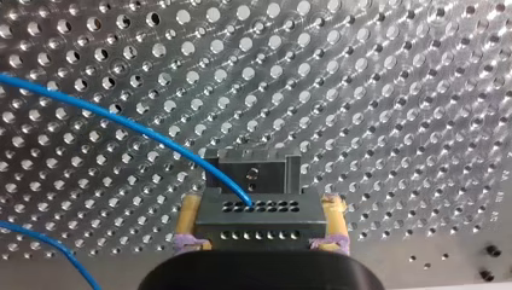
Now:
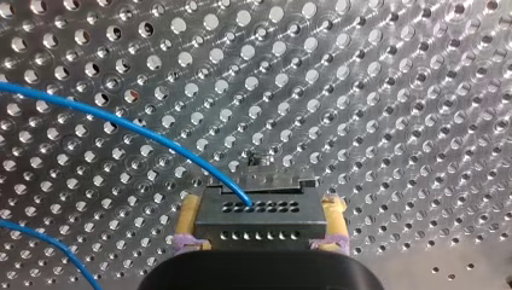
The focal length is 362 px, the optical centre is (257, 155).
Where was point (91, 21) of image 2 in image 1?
[102, 9]
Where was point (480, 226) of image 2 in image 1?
[455, 218]
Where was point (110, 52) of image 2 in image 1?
[119, 39]
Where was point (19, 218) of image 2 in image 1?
[24, 192]
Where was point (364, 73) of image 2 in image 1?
[352, 68]
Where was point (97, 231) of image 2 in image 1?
[97, 208]
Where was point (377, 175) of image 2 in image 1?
[361, 165]
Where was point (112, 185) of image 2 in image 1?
[114, 164]
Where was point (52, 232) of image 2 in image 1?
[54, 207]
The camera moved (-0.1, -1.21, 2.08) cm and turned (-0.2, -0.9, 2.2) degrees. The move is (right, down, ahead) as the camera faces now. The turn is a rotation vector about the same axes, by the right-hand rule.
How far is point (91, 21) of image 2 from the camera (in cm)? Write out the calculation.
In image 1: (102, 9)
Lens distortion: small
With the camera's turn undone = (102, 9) rotated by (0.2, 0.9, -2.2) degrees = (103, 14)
Disparity in x = 103 - 91 = 12 px
Pixels from centre = 103 - 257 = -154 px
Depth = (focal length * move right - pixels from centre * move ahead) / disparity = (362 * (-0.1) - (-154) * 2.08) / 12 = (-36.2 - (-320.32)) / 12 = 284.12 / 12 = 23.7 cm
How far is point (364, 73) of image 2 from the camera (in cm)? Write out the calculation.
In image 1: (352, 68)
Lens distortion: small
With the camera's turn undone = (352, 68) rotated by (0.2, 0.9, -2.2) degrees = (355, 63)
Disparity in y = 63 - 73 = -10 px
Pixels from centre = 63 - 155 = -92 px
Depth = (focal length * move down - pixels from centre * move ahead) / disparity = (362 * (-1.21) - (-92) * 2.08) / (-10) = (-438.02 - (-191.36)) / (-10) = -246.66 / (-10) = 24.7 cm
